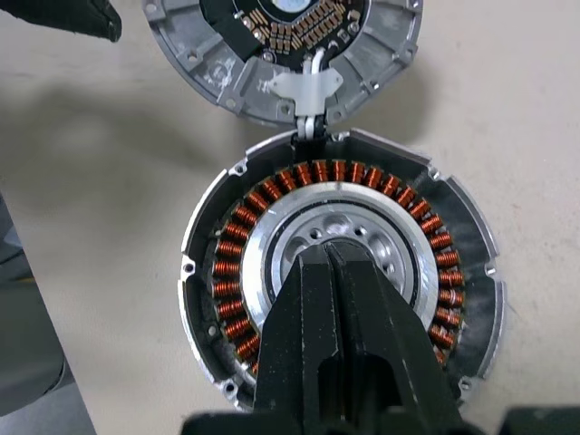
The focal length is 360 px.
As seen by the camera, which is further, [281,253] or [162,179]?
[162,179]

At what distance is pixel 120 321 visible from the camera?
4.93 inches

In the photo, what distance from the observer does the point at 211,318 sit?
0.11 m

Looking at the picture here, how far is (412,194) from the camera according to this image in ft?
0.40

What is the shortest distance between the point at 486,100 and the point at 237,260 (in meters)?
0.14

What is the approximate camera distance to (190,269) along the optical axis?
0.11m

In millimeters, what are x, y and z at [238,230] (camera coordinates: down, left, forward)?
(4, 15, 115)

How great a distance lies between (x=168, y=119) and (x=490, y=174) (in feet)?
0.45

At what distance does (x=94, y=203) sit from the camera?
137 millimetres

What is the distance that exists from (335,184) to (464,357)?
65 mm

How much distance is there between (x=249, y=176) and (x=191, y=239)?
0.094ft

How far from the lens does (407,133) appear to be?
6.00 inches

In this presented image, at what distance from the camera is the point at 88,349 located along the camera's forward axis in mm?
121

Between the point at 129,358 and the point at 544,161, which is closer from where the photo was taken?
the point at 129,358

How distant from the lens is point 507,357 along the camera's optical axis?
12.9 cm

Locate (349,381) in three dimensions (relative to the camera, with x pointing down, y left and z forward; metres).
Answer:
(0.029, -0.011, 0.062)

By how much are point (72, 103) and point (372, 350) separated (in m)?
0.15

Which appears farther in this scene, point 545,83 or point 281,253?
point 545,83

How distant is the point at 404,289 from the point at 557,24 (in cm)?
17.2

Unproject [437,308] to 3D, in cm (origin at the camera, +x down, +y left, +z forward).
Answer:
(2.8, -4.7, 11.0)

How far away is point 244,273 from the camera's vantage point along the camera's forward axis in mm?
112
